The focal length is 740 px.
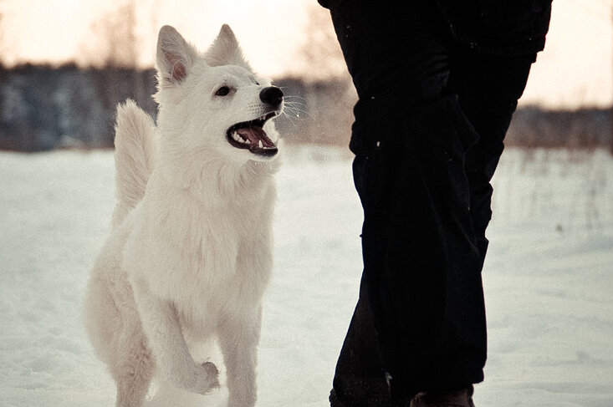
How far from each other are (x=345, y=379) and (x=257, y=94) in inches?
42.3

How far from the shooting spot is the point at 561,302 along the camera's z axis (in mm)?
4716

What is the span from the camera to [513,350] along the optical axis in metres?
3.75

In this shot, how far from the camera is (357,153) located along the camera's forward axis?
6.16 ft

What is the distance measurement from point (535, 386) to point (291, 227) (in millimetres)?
5675

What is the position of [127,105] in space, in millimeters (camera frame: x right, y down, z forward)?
(-808, -442, 3300)

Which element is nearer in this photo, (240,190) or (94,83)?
(240,190)

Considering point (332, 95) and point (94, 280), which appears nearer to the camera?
point (94, 280)

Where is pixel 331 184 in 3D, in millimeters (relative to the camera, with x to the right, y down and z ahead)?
(405, -315, 12066)

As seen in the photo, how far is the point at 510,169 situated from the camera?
13.3m

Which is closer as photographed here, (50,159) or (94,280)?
(94,280)

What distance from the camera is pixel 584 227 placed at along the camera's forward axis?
294 inches

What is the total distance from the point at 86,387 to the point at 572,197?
25.2 ft

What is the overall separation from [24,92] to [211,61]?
56.2 metres

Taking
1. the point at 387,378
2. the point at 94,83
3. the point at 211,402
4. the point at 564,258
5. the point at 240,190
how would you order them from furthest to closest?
1. the point at 94,83
2. the point at 564,258
3. the point at 211,402
4. the point at 240,190
5. the point at 387,378

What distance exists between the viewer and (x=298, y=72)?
24672mm

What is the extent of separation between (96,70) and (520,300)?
32.7m

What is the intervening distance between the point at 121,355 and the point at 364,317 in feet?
4.33

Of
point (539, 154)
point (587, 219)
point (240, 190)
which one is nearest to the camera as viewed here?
point (240, 190)

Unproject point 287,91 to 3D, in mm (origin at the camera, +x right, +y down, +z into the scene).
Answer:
(-75, -432, 2841)

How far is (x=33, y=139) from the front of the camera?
5222 centimetres

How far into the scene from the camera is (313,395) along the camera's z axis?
10.7ft

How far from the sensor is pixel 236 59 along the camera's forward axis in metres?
3.12
